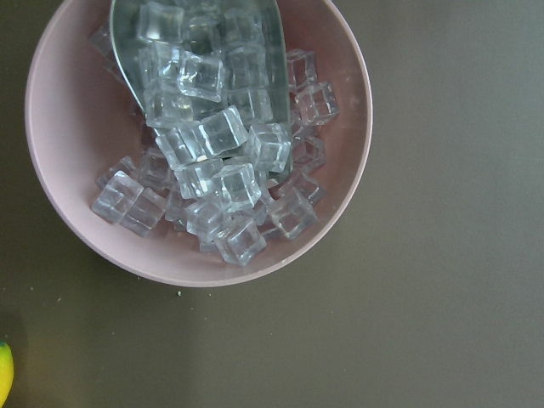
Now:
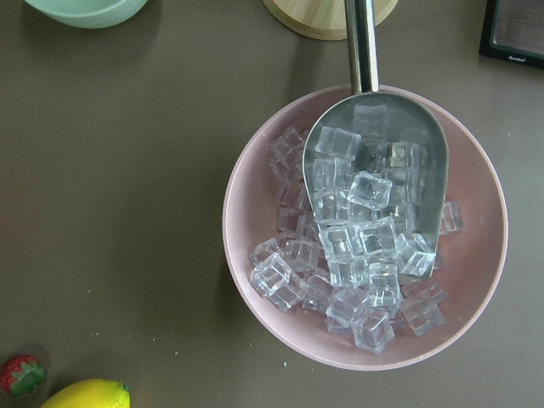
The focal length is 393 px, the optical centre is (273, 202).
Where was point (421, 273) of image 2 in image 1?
[281, 168]
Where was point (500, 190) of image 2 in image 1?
[359, 54]
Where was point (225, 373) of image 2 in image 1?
[116, 312]
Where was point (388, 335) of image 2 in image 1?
[258, 244]
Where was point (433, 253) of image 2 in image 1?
[288, 142]
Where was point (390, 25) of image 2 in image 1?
out of view
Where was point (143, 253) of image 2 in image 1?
[0, 198]
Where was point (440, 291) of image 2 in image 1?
[317, 189]
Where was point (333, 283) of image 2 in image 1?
[184, 195]
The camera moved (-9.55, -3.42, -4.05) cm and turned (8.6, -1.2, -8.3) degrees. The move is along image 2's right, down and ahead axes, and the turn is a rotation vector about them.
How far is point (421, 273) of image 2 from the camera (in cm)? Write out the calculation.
In image 1: (281, 168)
Lens distortion: small
With the camera's turn undone = (281, 168) rotated by (-8.6, 1.2, 8.3) degrees = (290, 229)
Shift in x = 290 - 421 = -131 px
Pixels from centre = 290 - 273 = 17 px
Depth = (focal length * move right - pixels from centre * move ahead) / shift = (393 * (-9.55) - 17 * (-4.05)) / (-131) = (-3753.15 - (-68.85)) / (-131) = -3684.3 / (-131) = 28.1 cm
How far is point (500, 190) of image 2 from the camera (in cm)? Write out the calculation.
In image 1: (359, 54)
Lens distortion: small
With the camera's turn undone = (359, 54) rotated by (-8.6, 1.2, 8.3) degrees = (380, 131)
Shift in x = 380 - 500 = -120 px
Pixels from centre = 380 - 273 = 107 px
Depth = (focal length * move right - pixels from centre * move ahead) / shift = (393 * (-9.55) - 107 * (-4.05)) / (-120) = (-3753.15 - (-433.35)) / (-120) = -3319.8 / (-120) = 27.7 cm
